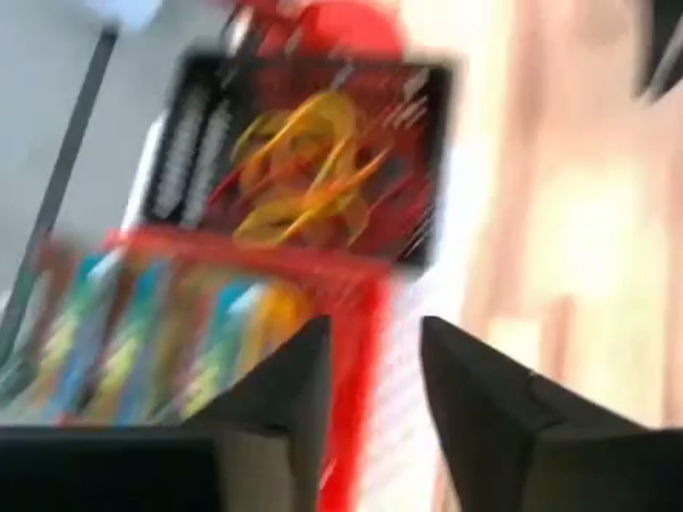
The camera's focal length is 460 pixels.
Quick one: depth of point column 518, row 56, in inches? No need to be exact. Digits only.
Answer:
17
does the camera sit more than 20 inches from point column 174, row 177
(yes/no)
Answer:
No
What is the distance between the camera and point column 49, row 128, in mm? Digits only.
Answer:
1516
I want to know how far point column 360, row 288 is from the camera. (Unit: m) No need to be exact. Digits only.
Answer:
0.21
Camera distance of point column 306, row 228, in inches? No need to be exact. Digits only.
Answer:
10
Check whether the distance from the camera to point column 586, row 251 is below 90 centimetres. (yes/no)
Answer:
Yes
